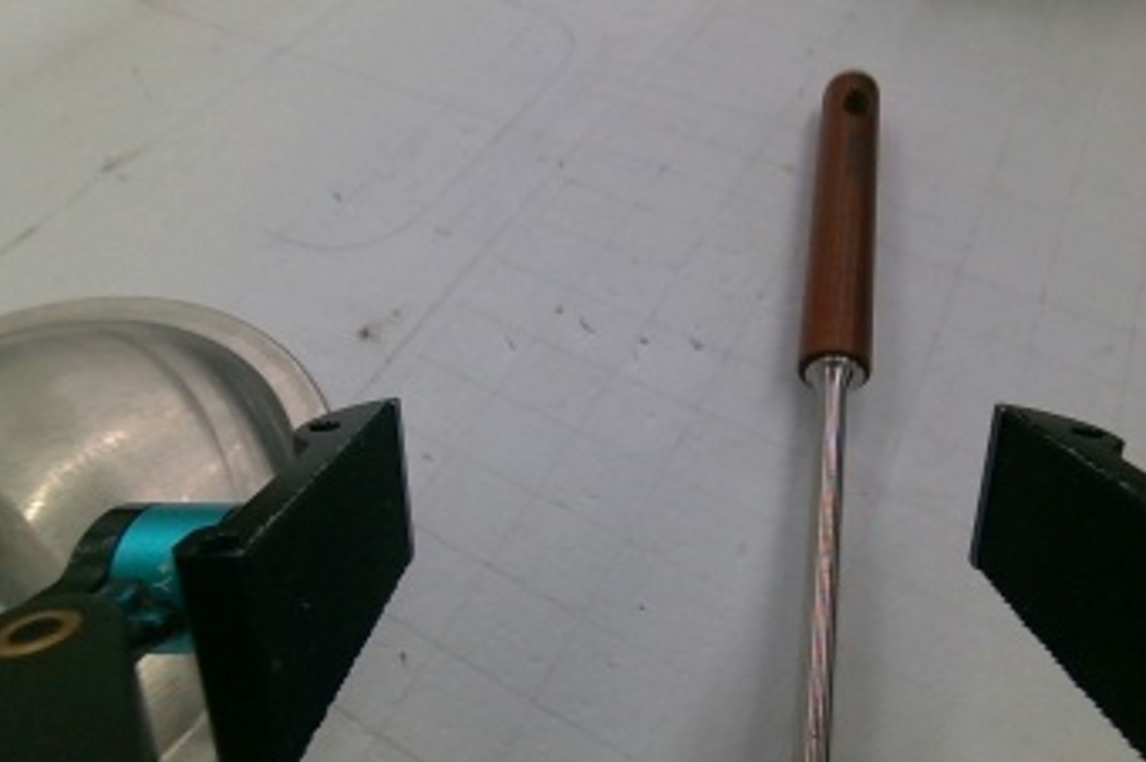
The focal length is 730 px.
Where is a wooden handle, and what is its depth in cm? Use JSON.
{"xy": [837, 335], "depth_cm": 17.4}
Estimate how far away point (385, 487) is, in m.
0.096
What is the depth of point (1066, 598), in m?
0.084
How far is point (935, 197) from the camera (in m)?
0.231
